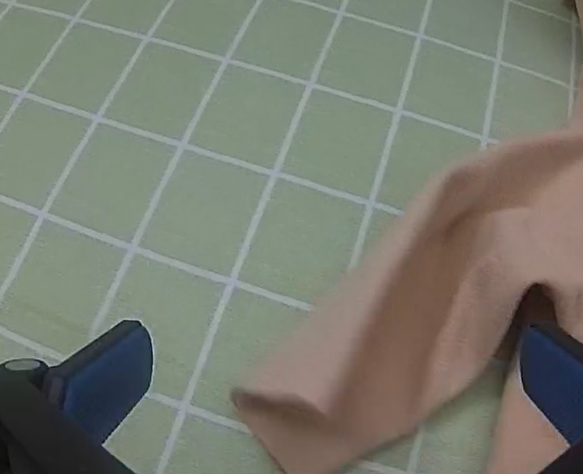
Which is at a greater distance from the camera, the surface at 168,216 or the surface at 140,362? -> The surface at 168,216.
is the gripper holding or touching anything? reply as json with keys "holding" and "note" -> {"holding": null, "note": "the fingers are wide apart with nothing gripped between them; the right one is close to the cloth, but contact isn't clear"}
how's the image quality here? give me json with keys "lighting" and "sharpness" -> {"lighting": "soft and fairly even, a bit dim", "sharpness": "somewhat soft, with blur on parts of the cloth"}
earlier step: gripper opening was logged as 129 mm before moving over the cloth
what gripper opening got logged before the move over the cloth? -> the gripper opening was logged as 129 mm.
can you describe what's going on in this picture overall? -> a soft pinkish-beige cloth is draped across the right side of a pale green surface with a white grid pattern. two dark gripper fingers with blue pads poke in at the bottom left and right corners.
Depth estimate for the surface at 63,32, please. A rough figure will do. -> 27 cm.
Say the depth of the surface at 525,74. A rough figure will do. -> 28 cm.
